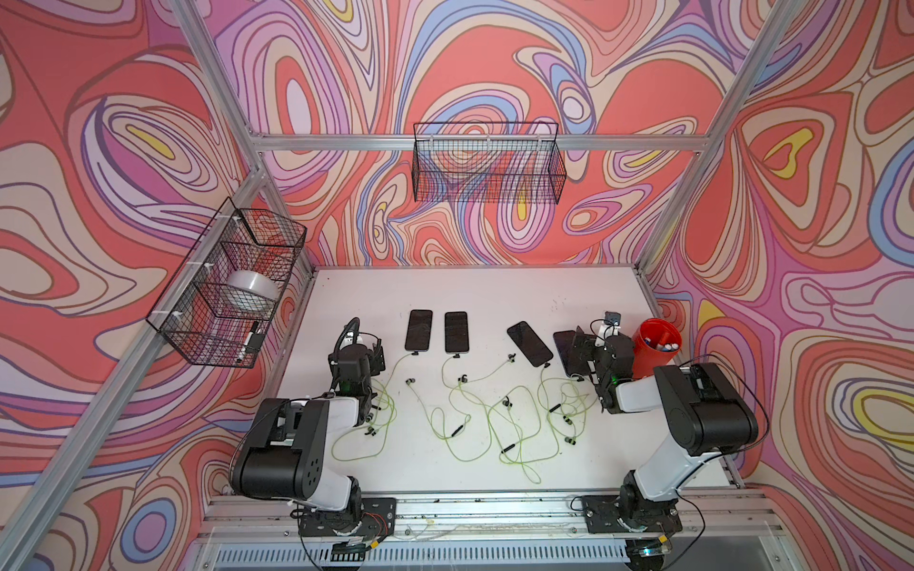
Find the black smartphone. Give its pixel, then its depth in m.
(536, 352), 1.016 m
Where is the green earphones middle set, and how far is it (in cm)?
(515, 426), 87.8 cm
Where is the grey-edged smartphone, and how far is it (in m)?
(455, 322), 1.075 m
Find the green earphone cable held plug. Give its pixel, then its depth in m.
(572, 441), 0.848 m
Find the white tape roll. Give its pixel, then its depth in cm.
(252, 283), 75.1 cm
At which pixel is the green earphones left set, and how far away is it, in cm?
(471, 438), 86.3 cm
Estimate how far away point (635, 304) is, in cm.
113.8
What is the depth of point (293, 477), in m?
0.438
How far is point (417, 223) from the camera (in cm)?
113.2
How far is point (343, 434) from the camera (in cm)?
85.1
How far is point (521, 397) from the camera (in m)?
0.921
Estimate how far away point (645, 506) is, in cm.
64.3
